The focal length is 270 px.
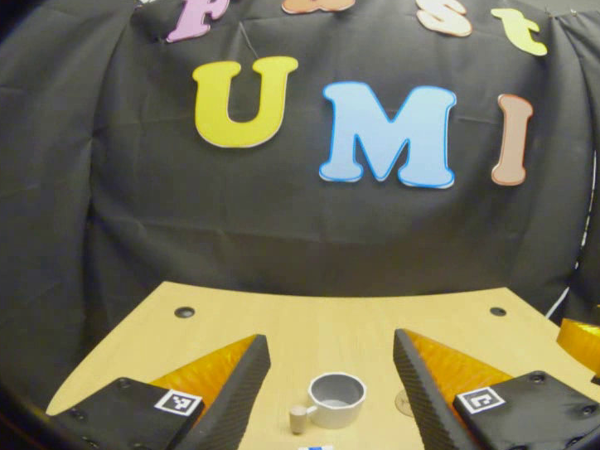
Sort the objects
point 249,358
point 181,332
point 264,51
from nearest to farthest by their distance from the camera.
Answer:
point 249,358 < point 181,332 < point 264,51

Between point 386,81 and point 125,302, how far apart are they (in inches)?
56.03

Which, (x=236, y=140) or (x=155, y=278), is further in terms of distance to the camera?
(x=155, y=278)

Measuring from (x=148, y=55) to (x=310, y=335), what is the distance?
1.30 meters

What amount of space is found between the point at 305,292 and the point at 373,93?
0.78 metres

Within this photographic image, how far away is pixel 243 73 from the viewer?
0.76 meters

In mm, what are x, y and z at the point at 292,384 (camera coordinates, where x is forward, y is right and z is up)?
(444, -25, -362)

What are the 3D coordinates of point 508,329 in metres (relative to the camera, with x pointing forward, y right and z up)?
(0.519, 0.570, -0.349)

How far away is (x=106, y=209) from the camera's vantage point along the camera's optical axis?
881mm

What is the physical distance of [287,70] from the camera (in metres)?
0.74

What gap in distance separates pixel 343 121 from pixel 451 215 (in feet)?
1.56

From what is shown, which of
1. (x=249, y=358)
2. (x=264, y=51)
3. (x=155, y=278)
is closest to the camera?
(x=249, y=358)

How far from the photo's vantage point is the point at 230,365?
0.345 ft

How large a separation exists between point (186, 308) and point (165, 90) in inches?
33.70

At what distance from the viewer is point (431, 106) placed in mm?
658

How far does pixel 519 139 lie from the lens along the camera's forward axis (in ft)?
1.94

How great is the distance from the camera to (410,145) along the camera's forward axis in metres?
0.70

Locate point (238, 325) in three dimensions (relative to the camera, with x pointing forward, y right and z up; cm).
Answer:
(64.5, -16.9, -30.0)

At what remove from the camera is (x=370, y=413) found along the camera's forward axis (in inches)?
13.90

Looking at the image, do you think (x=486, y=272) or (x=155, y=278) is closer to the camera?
(x=486, y=272)

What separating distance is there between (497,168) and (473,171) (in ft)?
0.27

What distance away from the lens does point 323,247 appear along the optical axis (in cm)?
83.7

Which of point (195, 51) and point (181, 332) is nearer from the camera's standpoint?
point (181, 332)
